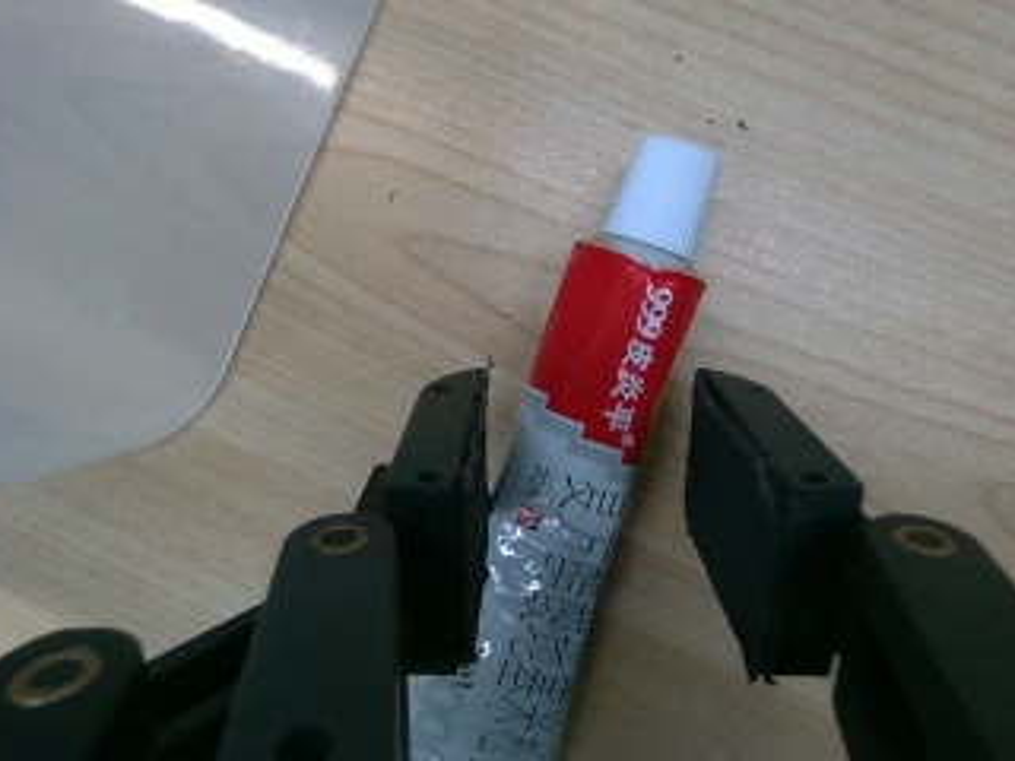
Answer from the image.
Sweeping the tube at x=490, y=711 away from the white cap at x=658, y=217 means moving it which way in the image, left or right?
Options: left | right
left
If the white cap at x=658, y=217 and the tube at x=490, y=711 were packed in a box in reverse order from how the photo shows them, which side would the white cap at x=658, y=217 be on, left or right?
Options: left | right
left
